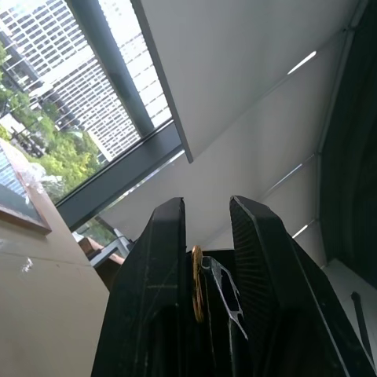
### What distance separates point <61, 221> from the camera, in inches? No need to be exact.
29

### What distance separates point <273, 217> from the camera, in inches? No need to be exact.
3

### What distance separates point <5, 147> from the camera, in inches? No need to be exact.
26

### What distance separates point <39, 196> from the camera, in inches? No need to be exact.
26

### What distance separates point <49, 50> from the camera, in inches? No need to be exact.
54

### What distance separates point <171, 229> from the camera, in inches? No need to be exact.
3

